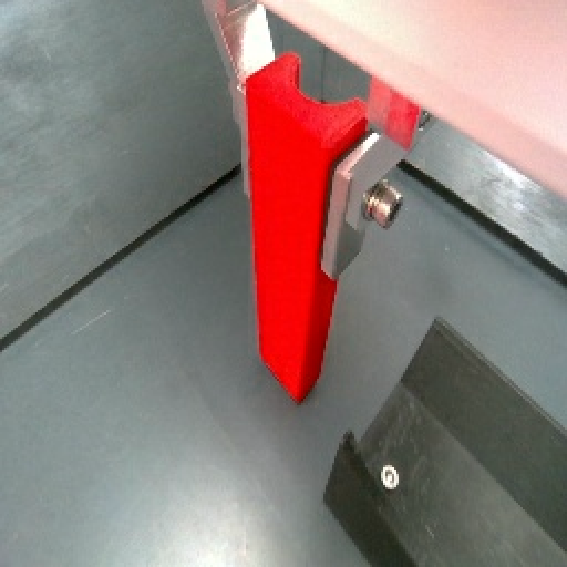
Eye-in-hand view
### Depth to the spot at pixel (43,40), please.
0.249 meters.

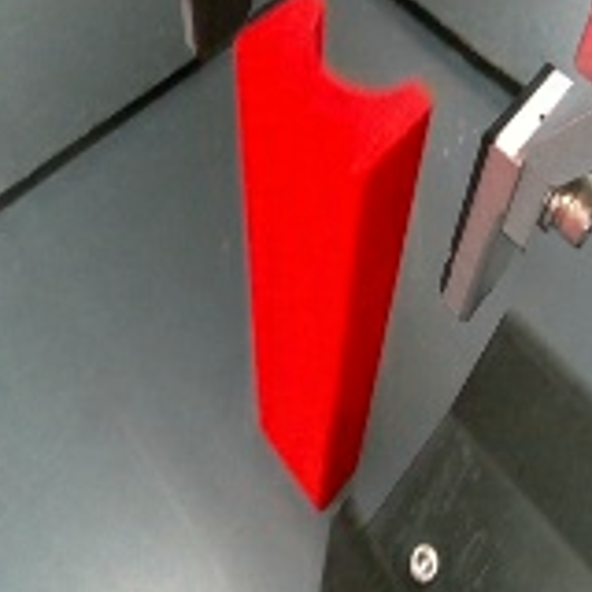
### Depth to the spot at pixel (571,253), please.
0.287 meters.

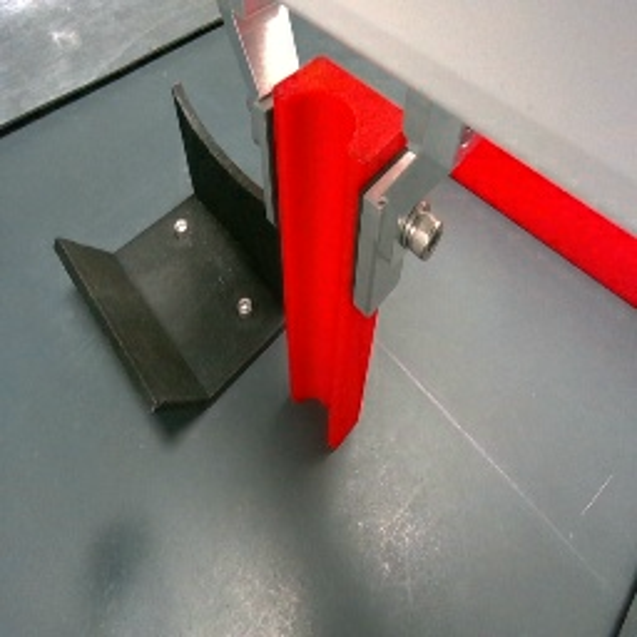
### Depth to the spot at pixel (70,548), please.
0.199 meters.

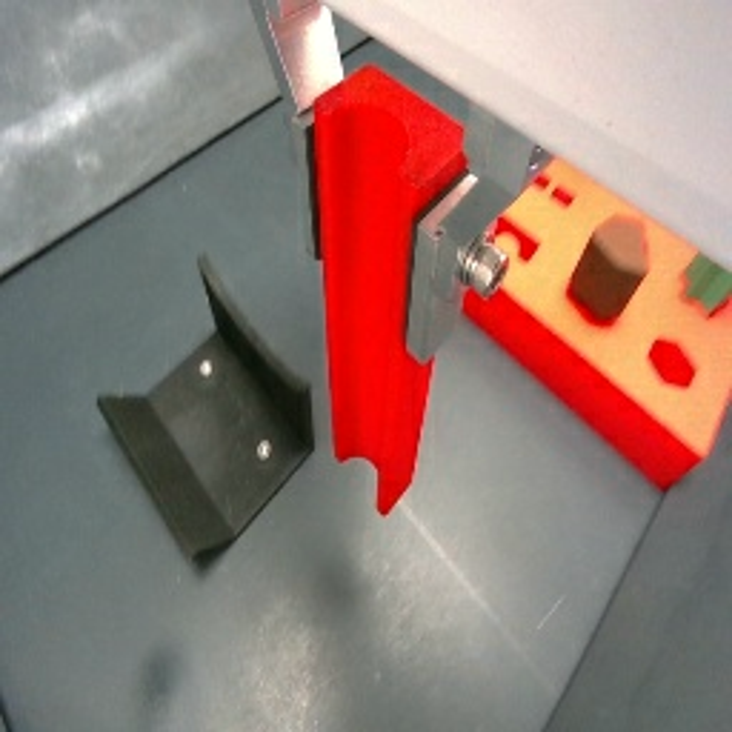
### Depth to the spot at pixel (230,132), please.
0.503 meters.

